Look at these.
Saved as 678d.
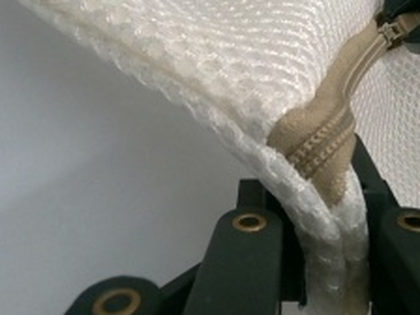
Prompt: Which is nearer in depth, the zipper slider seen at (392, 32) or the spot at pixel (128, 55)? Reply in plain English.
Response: That would be the spot at pixel (128, 55).

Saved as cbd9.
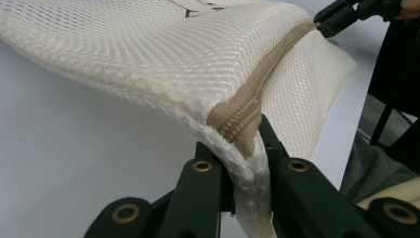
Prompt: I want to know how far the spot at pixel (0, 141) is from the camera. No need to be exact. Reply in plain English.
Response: The camera is 0.14 metres from the spot at pixel (0, 141).

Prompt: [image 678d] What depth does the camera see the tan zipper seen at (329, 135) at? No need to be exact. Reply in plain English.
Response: I'd estimate 0.08 metres.

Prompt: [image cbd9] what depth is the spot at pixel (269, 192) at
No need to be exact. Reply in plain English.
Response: Maybe 0.08 metres.

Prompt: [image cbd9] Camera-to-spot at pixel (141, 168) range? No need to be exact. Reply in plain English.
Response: I'd say 0.15 metres.

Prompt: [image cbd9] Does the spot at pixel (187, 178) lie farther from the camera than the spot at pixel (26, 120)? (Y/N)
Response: N

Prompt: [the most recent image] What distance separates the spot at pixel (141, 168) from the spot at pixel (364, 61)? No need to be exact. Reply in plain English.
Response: Roughly 0.31 metres.

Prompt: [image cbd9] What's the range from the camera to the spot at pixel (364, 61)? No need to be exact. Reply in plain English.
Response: 0.31 metres.

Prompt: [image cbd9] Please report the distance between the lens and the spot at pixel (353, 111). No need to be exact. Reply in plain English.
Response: 0.24 metres or so.

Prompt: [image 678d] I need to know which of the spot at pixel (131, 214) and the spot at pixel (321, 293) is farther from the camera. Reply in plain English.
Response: Looks like the spot at pixel (131, 214).

